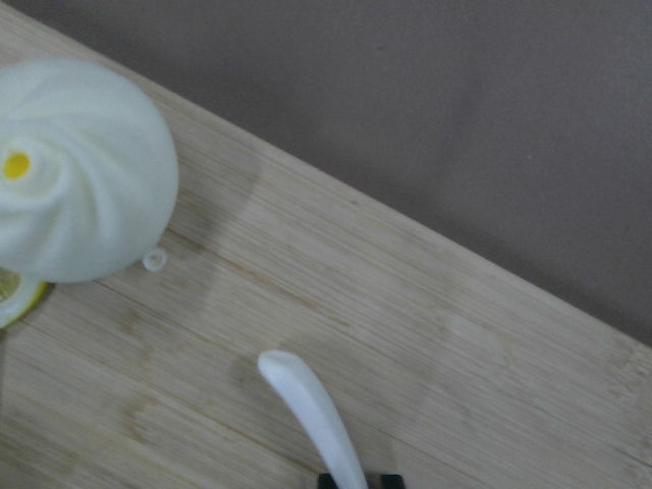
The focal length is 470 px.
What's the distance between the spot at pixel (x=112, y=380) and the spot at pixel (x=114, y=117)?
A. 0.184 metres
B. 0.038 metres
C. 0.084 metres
C. 0.084 metres
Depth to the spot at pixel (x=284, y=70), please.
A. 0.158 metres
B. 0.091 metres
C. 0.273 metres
A. 0.158 metres
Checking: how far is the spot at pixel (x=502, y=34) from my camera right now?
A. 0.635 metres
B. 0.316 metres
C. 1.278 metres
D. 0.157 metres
D. 0.157 metres
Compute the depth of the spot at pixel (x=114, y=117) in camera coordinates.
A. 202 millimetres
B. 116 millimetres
B. 116 millimetres
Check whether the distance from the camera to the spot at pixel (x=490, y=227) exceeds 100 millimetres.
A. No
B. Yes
B. Yes
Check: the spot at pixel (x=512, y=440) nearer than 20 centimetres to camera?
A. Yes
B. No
A. Yes
